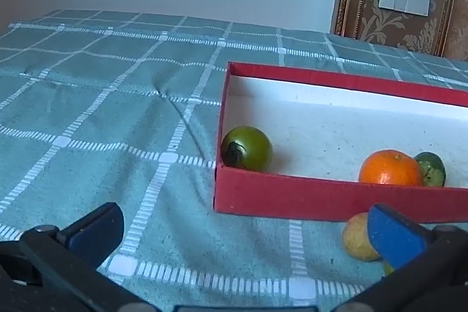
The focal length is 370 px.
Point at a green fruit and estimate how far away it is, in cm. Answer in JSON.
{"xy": [245, 147], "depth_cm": 23.9}
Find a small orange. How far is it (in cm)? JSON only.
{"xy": [389, 165], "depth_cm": 22.4}
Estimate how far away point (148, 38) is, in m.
0.544
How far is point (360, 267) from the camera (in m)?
0.187
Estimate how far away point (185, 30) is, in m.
0.615
